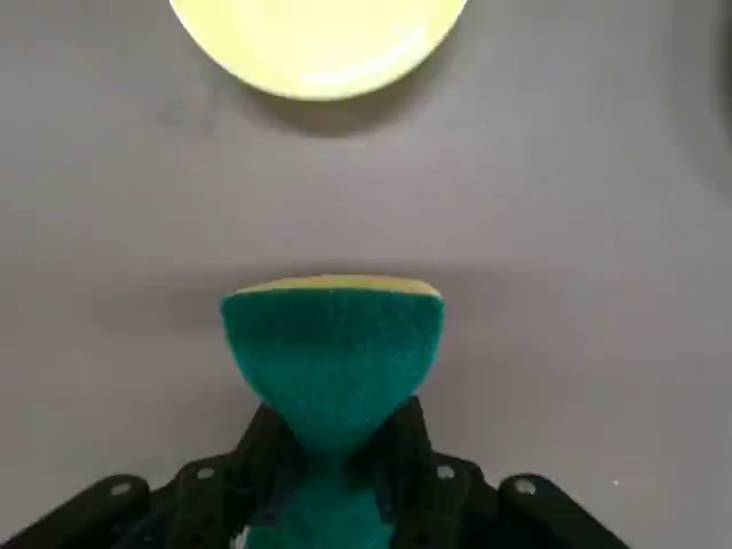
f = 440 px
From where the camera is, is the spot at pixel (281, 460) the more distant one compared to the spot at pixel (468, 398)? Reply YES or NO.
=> NO
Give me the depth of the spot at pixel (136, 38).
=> 20.5 cm
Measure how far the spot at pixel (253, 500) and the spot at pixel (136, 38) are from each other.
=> 20.9 cm
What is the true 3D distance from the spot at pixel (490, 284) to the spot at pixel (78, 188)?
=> 21.0 cm
